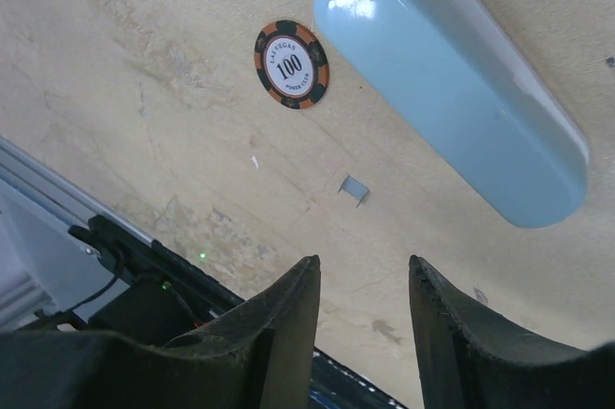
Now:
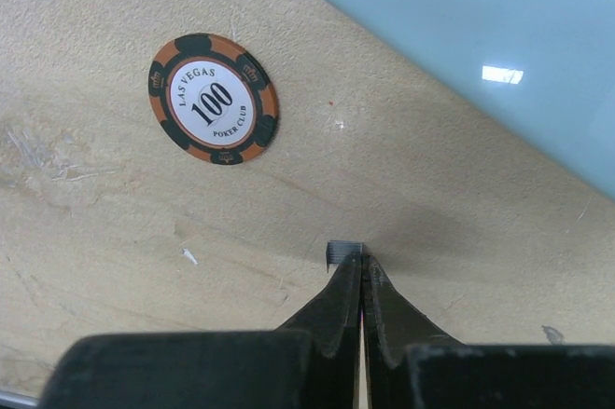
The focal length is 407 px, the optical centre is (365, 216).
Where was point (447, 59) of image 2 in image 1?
[386, 90]
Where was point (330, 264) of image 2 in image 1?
[342, 193]
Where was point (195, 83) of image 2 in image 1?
[282, 51]
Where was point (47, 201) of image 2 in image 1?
[179, 98]
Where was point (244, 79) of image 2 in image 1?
[311, 57]
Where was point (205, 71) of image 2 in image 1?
[290, 45]
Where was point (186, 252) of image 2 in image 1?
[253, 158]
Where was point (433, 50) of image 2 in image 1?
[379, 84]
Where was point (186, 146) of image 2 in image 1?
[268, 88]
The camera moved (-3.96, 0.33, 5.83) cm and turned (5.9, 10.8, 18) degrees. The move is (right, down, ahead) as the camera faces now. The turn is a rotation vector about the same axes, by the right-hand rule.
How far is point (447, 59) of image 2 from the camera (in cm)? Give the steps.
Match in image 1: (386, 90)
Lens distortion: small
Corrected for the turn = (386, 90) rotated by (-5.9, -10.8, -18) degrees = (277, 144)
Shift in x = 277 - 447 = -170 px
Pixels from centre = 277 - 365 = -88 px
Depth = (focal length * move right - pixels from centre * move ahead) / shift = (407 * (-3.96) - (-88) * 5.83) / (-170) = (-1611.72 - (-513.04)) / (-170) = -1098.68 / (-170) = 6.5 cm
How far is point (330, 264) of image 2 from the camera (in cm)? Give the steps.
Match in image 1: (342, 193)
Lens distortion: small
Corrected for the turn = (342, 193) rotated by (-5.9, -10.8, -18) degrees = (265, 255)
Shift in x = 265 - 330 = -65 px
Pixels from centre = 265 - 365 = -100 px
Depth = (focal length * move right - pixels from centre * move ahead) / shift = (407 * (-3.96) - (-100) * 5.83) / (-65) = (-1611.72 - (-583)) / (-65) = -1028.72 / (-65) = 15.8 cm
